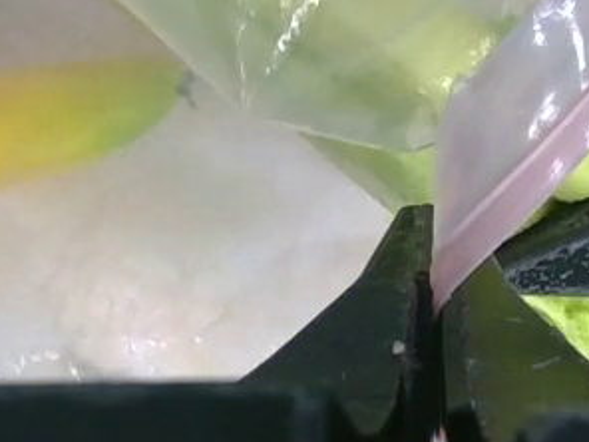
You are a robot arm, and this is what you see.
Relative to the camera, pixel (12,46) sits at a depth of twenty-eight centimetres.
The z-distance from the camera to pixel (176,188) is thirty centimetres.
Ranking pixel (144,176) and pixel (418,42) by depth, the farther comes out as pixel (144,176).
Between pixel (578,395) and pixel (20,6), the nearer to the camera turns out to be pixel (578,395).
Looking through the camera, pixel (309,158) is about thirty-one centimetres away.
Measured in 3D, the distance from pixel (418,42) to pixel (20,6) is eighteen centimetres.
